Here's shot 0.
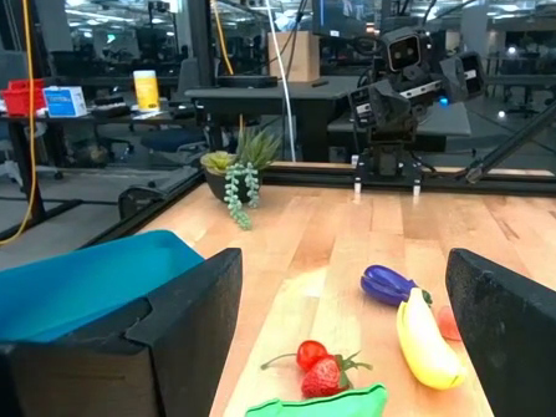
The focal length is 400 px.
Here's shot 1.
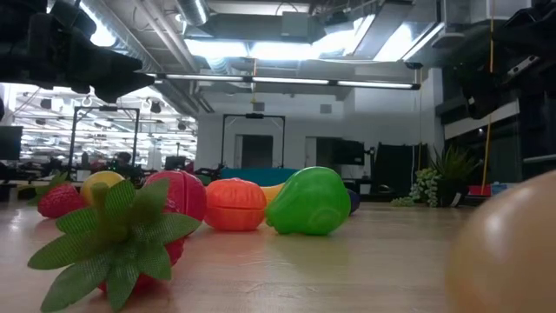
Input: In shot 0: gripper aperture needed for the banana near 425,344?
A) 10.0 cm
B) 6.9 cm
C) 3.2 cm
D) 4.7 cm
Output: C
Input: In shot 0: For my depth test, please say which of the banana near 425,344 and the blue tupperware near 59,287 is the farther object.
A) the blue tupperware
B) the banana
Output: A
